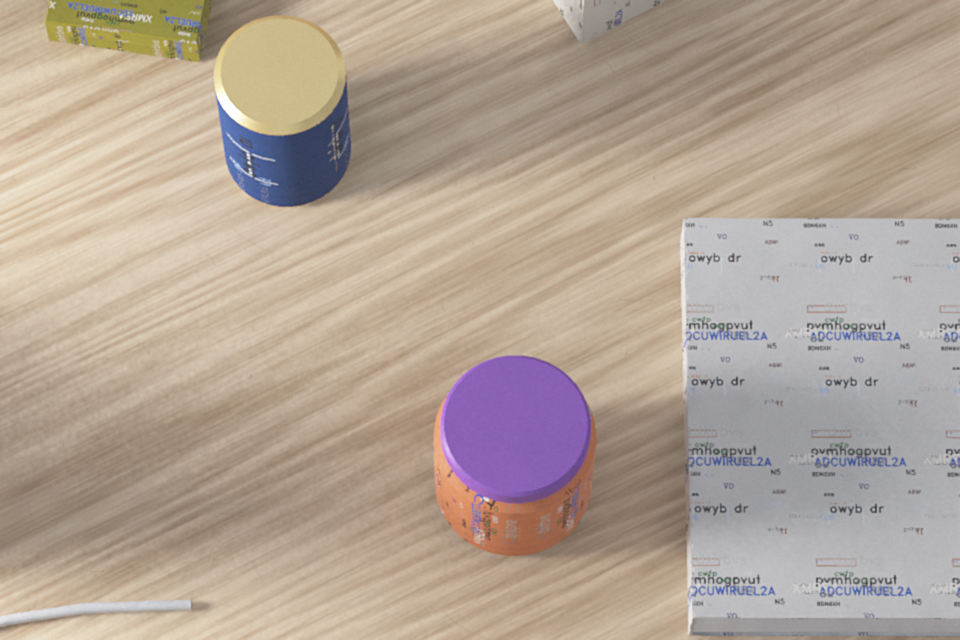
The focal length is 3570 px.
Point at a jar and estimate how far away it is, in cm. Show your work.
Position in the image: (514, 455)
Edge pixels: (434, 455), (594, 455)
Size in pixels = 594 - 434 = 160 px
Actual size: about 8.7 cm
Depth = focal length * actual size / size in pixels = 3570 * 8.7 / 160 = 194.1 cm
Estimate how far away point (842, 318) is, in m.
2.024
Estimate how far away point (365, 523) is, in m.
2.014
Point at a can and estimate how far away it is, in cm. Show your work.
Position in the image: (283, 110)
Edge pixels: (220, 119), (347, 103)
Size in pixels = sqrt((347 - 220)^2 + (119 - 103)^2) = 128 px
Actual size: about 7.2 cm
Depth = focal length * actual size / size in pixels = 3570 * 7.2 / 128 = 200.8 cm
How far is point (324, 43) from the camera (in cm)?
200.2
